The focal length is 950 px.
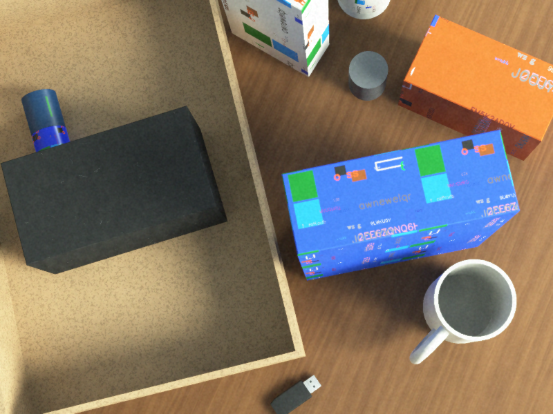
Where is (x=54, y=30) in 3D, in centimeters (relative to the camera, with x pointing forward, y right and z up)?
(93.4, -21.8, 17.3)

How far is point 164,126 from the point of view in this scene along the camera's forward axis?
2.698 ft

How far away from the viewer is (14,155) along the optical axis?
916mm

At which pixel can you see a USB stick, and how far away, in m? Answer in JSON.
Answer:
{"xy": [295, 395], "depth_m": 0.857}

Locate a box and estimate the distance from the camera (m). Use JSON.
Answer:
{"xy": [480, 87], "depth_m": 0.818}

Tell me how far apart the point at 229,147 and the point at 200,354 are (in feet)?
0.643

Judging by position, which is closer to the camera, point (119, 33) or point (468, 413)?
point (468, 413)

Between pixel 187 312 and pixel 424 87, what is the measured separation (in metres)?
0.296

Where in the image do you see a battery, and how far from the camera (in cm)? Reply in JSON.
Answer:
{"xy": [45, 119], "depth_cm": 88.6}

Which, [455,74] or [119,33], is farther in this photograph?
[119,33]

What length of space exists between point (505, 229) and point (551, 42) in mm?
186

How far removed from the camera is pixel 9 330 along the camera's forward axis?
866mm

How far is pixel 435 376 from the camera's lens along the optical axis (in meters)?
0.860

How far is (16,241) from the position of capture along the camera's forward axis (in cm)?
90.2

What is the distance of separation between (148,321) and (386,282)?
222 millimetres

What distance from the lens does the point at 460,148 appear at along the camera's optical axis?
0.681m

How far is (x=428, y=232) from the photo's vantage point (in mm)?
696

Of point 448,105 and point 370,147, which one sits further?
point 370,147

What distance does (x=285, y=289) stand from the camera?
80.6 cm

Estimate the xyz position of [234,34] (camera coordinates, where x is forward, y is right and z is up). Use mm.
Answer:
(925, -41, 167)
